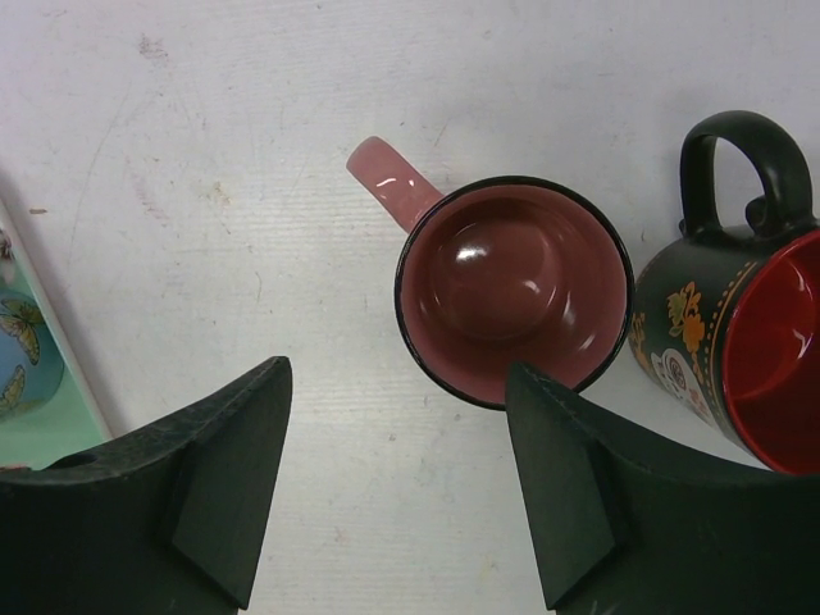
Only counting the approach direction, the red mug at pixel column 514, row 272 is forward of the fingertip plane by 12.0cm.
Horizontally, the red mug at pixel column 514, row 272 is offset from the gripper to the right.
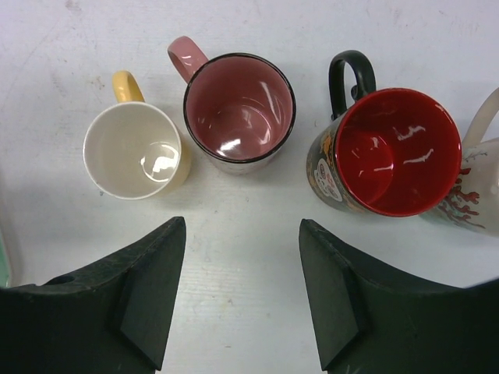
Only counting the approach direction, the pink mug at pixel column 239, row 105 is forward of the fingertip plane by 20.2cm.
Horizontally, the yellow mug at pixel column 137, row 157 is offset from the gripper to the left.
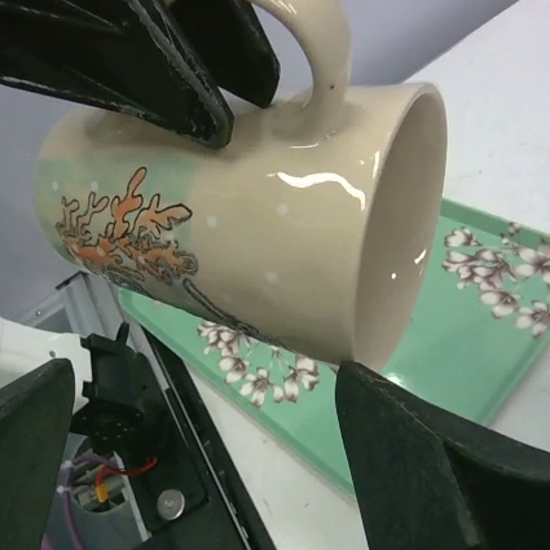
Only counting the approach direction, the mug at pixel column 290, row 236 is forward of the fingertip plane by 2.0cm.
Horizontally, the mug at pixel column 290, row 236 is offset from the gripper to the right.
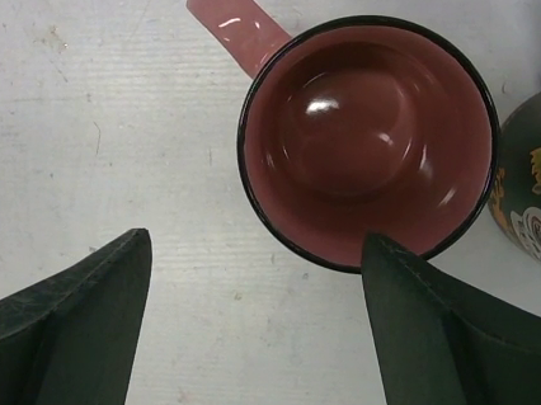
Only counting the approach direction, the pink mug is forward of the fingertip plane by 11.2cm.
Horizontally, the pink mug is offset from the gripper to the right.
